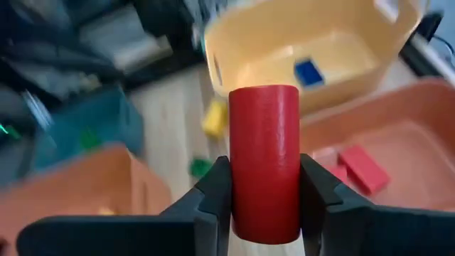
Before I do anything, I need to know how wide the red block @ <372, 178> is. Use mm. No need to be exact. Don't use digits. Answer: Thirty-four millimetres.
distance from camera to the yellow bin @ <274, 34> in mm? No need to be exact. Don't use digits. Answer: Four hundred thirty-four millimetres.
